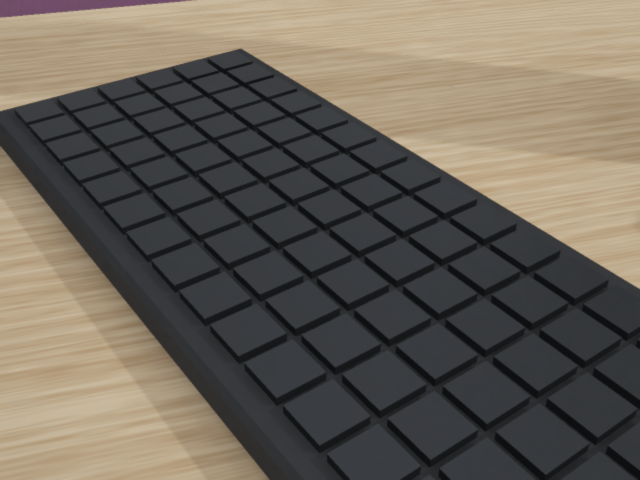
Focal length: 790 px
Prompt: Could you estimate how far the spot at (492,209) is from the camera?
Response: 10.9 inches

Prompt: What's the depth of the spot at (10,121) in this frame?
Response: 13.2 inches

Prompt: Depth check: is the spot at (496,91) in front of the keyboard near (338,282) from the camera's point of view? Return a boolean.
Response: false

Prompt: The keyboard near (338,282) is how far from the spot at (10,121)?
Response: 7.0 inches

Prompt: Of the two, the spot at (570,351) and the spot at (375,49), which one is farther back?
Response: the spot at (375,49)

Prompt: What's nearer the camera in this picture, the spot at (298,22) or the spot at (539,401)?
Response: the spot at (539,401)

